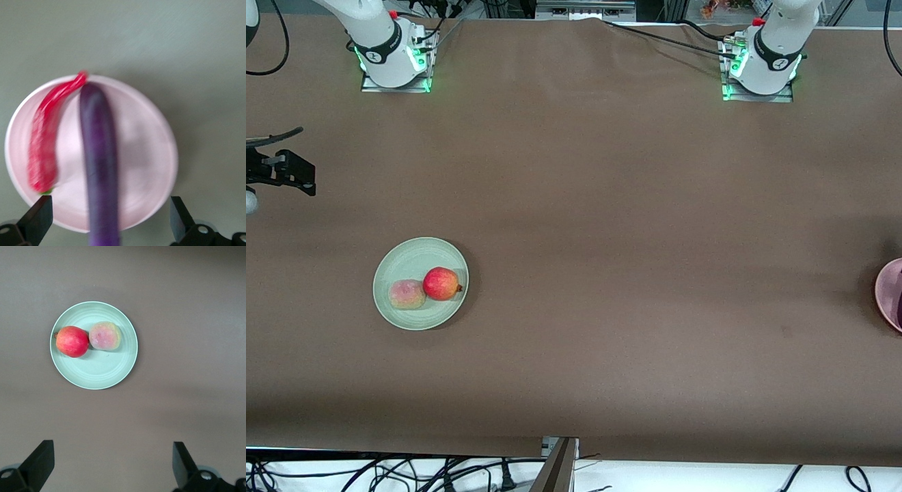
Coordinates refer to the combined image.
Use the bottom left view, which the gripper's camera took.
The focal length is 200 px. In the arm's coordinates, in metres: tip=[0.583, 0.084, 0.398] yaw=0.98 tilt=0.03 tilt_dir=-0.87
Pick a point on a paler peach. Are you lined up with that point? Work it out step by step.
Paler peach: at (105, 336)
Where the gripper would land: (124, 373)
Gap right in the picture ≈ -0.044 m
Gap up in the picture ≈ 0.096 m
Picture right, in the arm's axes = (cos(yaw), sin(yaw)) = (cos(0.98), sin(0.98)) = (0.557, 0.830)
Picture up, in the arm's axes = (-sin(yaw), cos(yaw)) = (-0.830, 0.557)
Move = gap right × picture right + gap up × picture up = -0.044 × (0.557, 0.830) + 0.096 × (-0.830, 0.557) = (-0.104, 0.017) m
Target = tip + move = (0.583, 0.084) + (-0.104, 0.017) = (0.479, 0.101) m
Length of the move = √((-0.104)² + 0.017²) = 0.105 m
Lined up (within 0.02 m)? 0.105 ≥ 0.02, so no
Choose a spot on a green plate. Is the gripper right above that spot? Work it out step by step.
Green plate: at (96, 371)
Where the gripper would land: (124, 373)
Gap right in the picture ≈ -0.077 m
Gap up in the picture ≈ 0.004 m
Picture right, in the arm's axes = (cos(yaw), sin(yaw)) = (cos(0.98), sin(0.98)) = (0.557, 0.830)
Picture up, in the arm's axes = (-sin(yaw), cos(yaw)) = (-0.830, 0.557)
Move = gap right × picture right + gap up × picture up = -0.077 × (0.557, 0.830) + 0.004 × (-0.830, 0.557) = (-0.046, -0.062) m
Target = tip + move = (0.583, 0.084) + (-0.046, -0.062) = (0.537, 0.022) m
Length of the move = √((-0.046)² + (-0.062)²) = 0.077 m
Lined up (within 0.02 m)? 0.077 ≥ 0.02, so no
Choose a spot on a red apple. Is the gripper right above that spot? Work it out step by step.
Red apple: at (72, 341)
Where the gripper would land: (124, 373)
Gap right in the picture ≈ -0.121 m
Gap up in the picture ≈ 0.086 m
Picture right, in the arm's axes = (cos(yaw), sin(yaw)) = (cos(0.98), sin(0.98)) = (0.557, 0.830)
Picture up, in the arm's axes = (-sin(yaw), cos(yaw)) = (-0.830, 0.557)
Move = gap right × picture right + gap up × picture up = -0.121 × (0.557, 0.830) + 0.086 × (-0.830, 0.557) = (-0.139, -0.053) m
Target = tip + move = (0.583, 0.084) + (-0.139, -0.053) = (0.444, 0.031) m
Length of the move = √((-0.139)² + (-0.053)²) = 0.149 m
Lined up (within 0.02 m)? 0.149 ≥ 0.02, so no
